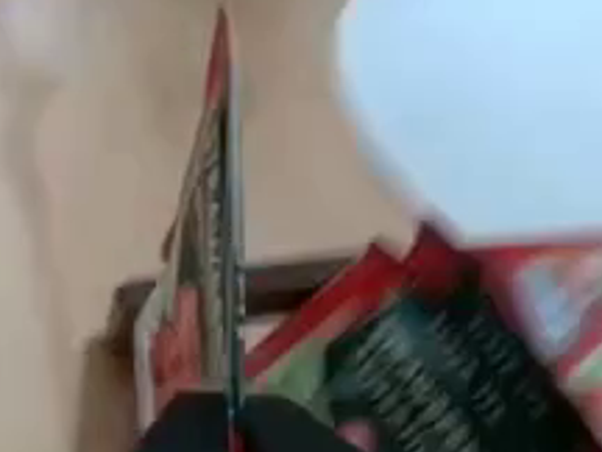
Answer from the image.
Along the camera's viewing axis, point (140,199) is 29.4 cm out.
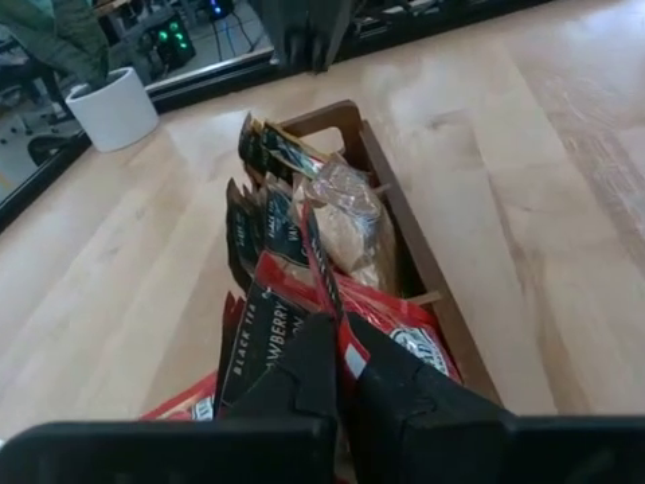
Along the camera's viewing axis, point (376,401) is 7.1 cm out.
